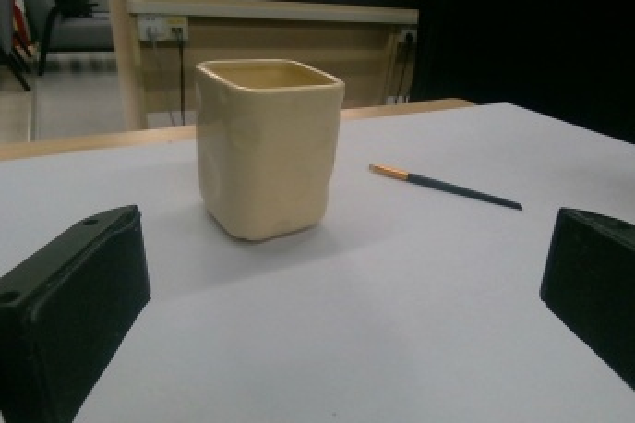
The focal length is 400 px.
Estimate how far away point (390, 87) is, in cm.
202.3
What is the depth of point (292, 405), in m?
0.19
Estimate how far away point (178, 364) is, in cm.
20.4
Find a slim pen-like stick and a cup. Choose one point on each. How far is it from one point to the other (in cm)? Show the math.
Slim pen-like stick: pixel (384, 170), depth ≈ 41.7 cm
Cup: pixel (268, 111), depth ≈ 23.6 cm
Difference across the image ≈ 10.6 cm
Depth difference = 41.7 - 23.6 = 18.1 cm
Total distance = √(difference across the image² + depth difference²) = √(10.6² + 18.1²) = 21.0 cm
